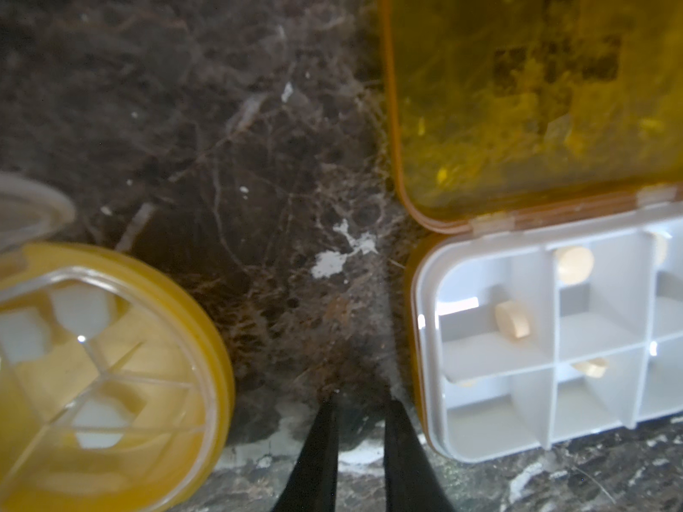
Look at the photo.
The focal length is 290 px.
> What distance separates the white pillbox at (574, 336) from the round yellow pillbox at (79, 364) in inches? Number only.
5.6
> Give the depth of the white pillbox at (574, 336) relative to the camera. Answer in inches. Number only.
3.3
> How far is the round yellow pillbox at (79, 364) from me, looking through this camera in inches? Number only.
3.2
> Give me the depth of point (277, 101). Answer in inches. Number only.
3.0
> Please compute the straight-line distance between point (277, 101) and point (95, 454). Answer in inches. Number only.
4.1
